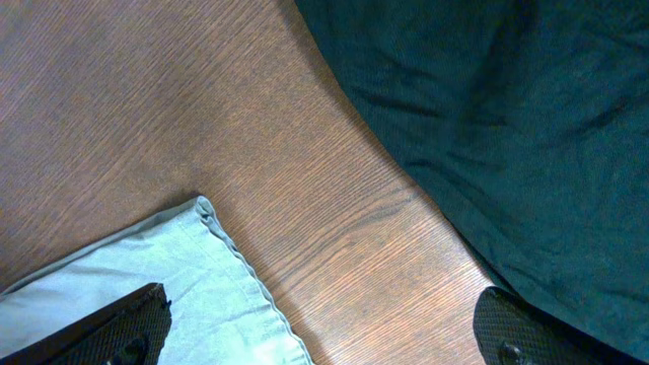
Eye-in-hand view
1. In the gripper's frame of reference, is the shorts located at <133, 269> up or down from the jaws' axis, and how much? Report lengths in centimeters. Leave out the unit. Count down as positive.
13.0
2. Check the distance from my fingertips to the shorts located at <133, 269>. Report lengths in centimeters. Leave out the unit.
27.7
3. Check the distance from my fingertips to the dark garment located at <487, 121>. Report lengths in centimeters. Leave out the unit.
20.6
